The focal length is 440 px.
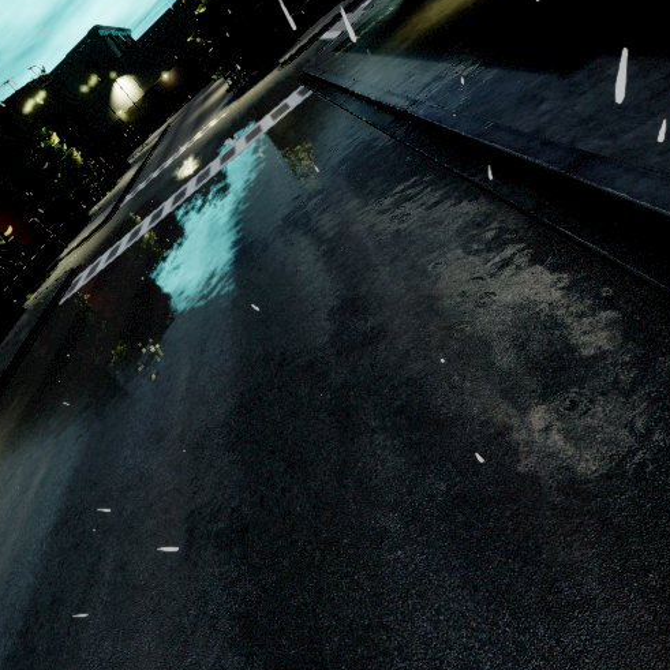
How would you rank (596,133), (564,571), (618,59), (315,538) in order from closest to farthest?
(564,571)
(315,538)
(596,133)
(618,59)

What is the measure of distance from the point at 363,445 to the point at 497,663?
1.99 m

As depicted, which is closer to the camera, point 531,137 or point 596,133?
point 596,133

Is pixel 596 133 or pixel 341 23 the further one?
pixel 341 23

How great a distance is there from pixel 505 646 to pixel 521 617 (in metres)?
0.19

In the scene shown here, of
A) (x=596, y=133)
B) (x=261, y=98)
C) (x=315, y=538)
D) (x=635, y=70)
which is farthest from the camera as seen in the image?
(x=261, y=98)

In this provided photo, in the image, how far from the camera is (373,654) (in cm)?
282

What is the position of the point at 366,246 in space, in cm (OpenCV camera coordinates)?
(44, -131, 683)

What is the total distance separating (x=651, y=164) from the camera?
171 inches

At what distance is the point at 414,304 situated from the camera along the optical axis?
17.1 ft

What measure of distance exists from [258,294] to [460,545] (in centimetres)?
574

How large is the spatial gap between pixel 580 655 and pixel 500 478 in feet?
3.75

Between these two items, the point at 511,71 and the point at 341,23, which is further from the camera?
the point at 341,23

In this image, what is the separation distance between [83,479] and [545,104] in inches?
342

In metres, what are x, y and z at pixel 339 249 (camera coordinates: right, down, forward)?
(0.03, -1.36, 7.28)

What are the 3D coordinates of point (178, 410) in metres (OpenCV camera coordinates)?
(-2.48, 1.19, 6.59)

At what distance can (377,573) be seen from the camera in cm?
320

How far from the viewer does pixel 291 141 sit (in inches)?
560

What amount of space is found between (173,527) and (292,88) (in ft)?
69.1

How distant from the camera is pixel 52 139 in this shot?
45.5 meters

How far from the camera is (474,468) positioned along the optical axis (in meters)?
3.41

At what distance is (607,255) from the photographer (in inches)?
162

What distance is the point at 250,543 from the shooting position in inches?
158
